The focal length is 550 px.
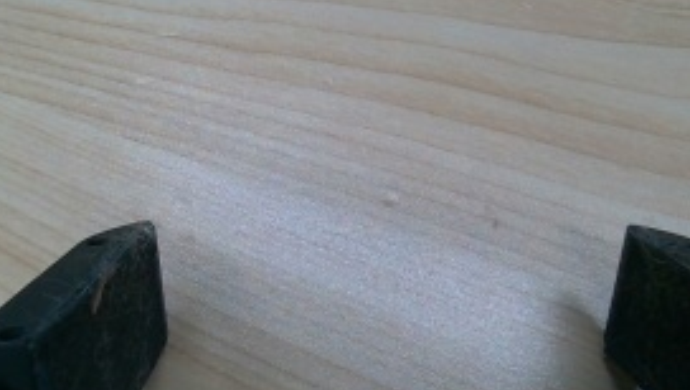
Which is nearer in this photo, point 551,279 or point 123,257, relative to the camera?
point 123,257

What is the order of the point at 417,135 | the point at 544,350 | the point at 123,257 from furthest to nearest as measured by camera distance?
the point at 417,135, the point at 544,350, the point at 123,257

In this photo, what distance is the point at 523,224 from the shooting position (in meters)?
0.121

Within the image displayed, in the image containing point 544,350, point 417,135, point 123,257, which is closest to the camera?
point 123,257

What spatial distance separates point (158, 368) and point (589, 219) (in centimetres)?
9.6

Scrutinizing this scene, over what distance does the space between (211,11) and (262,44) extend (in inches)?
0.73

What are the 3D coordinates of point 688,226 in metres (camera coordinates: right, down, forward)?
(0.075, 0.007, 0.121)

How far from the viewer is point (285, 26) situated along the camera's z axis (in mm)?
149

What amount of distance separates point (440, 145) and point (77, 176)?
0.276 ft

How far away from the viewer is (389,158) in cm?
12.9

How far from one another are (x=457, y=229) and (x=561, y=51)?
6.0 centimetres

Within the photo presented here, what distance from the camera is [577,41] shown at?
146 mm

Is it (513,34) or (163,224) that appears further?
(513,34)

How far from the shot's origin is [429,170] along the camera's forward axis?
0.127 meters

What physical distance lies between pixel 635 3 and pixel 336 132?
9.1 cm

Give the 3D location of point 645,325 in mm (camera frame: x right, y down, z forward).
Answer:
(47, 20, 84)

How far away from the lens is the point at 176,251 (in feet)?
0.386

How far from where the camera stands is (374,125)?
133 mm

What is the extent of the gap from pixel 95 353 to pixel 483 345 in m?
0.071

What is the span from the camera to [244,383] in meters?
0.104

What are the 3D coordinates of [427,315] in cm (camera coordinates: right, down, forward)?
(1.7, 2.4, 11.0)

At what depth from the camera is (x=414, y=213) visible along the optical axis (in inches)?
4.79
